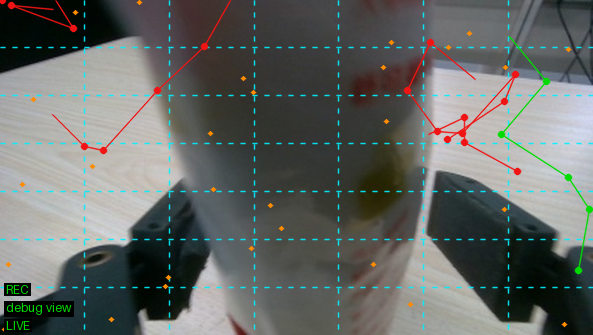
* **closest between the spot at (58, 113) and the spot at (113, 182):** spot at (113, 182)
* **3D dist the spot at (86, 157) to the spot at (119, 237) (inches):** 4.6
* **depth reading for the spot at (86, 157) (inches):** 10.4
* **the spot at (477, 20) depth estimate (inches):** 52.6
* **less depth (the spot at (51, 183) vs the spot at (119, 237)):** spot at (119, 237)
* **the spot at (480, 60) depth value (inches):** 56.2
